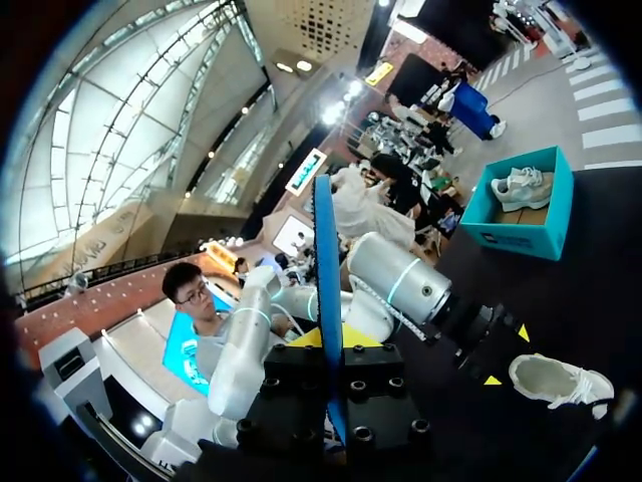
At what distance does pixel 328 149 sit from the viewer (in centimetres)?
661.1

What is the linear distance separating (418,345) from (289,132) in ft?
23.76

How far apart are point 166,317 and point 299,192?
5.83m

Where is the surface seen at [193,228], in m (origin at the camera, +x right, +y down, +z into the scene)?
(-4.226, -0.553, 5.256)

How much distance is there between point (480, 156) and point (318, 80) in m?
5.57

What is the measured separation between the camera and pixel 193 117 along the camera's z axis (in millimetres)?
3314

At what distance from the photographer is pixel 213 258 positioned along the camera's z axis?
15.868ft

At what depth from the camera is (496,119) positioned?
6.584 feet

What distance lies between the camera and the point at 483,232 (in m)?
0.56

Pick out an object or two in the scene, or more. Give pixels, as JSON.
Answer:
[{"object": "shoe", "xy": [557, 382]}, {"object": "insole", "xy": [327, 272]}]

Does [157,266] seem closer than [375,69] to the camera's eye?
Yes

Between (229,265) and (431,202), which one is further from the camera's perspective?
(229,265)

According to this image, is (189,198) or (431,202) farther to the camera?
(189,198)

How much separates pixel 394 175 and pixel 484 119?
1.94 meters

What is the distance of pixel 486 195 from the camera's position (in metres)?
0.64

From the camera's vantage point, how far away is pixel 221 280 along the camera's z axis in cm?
429.6

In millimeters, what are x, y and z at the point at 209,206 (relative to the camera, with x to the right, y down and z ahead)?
(-3887, -1254, 5616)

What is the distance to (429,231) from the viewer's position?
2.01 m
